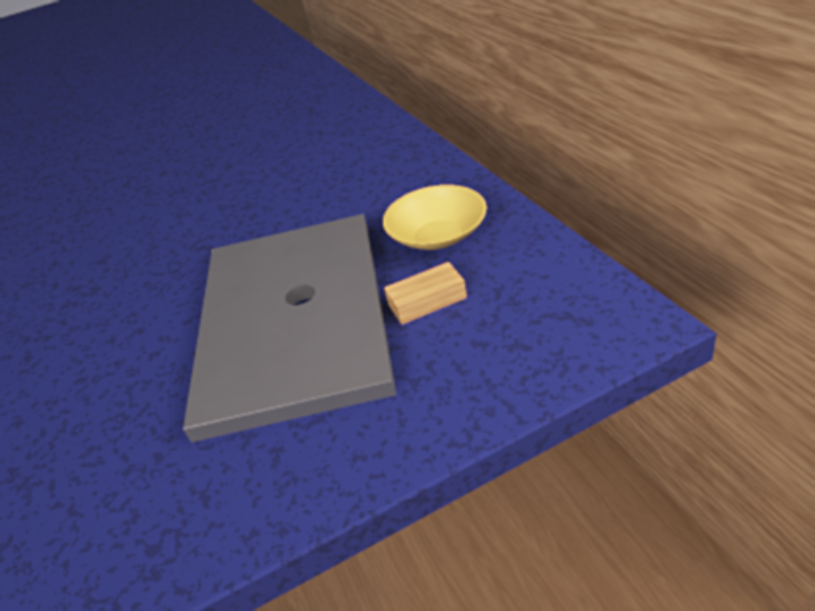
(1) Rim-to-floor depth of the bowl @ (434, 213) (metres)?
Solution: 0.02
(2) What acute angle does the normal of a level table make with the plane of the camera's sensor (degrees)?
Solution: 40
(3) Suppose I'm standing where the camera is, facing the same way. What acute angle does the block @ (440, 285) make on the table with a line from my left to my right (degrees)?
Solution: 22
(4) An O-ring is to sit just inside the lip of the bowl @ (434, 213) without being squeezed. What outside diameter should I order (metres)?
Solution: 0.09
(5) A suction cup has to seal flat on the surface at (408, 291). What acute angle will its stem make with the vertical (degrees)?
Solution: 1
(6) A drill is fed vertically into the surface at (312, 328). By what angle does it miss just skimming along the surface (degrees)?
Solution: 90
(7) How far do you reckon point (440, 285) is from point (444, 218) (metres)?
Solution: 0.11
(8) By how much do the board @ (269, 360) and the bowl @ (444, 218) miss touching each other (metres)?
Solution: 0.02
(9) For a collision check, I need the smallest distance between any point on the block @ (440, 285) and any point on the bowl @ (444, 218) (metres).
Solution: 0.02
